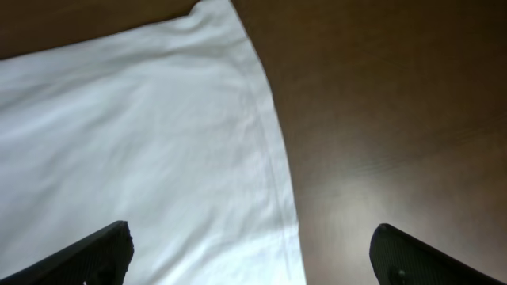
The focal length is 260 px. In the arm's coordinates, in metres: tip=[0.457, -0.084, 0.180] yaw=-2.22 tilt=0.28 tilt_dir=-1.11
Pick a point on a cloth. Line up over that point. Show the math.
Cloth: at (141, 142)
Where the gripper would land: (230, 143)
Error right in the picture ≈ -0.092 m
Error up in the picture ≈ 0.003 m
Picture right, in the arm's axes = (cos(yaw), sin(yaw)) = (cos(-2.22), sin(-2.22)) = (-0.605, -0.797)
Picture up, in the arm's axes = (-sin(yaw), cos(yaw)) = (0.797, -0.605)
Move = error right × picture right + error up × picture up = -0.092 × (-0.605, -0.797) + 0.003 × (0.797, -0.605) = (0.058, 0.072) m
Target = tip + move = (0.457, -0.084) + (0.058, 0.072) = (0.515, -0.012) m
Length of the move = √(0.058² + 0.072²) = 0.092 m
Lined up before moving (within 0.02 m)? 0.092 ≥ 0.02, so no
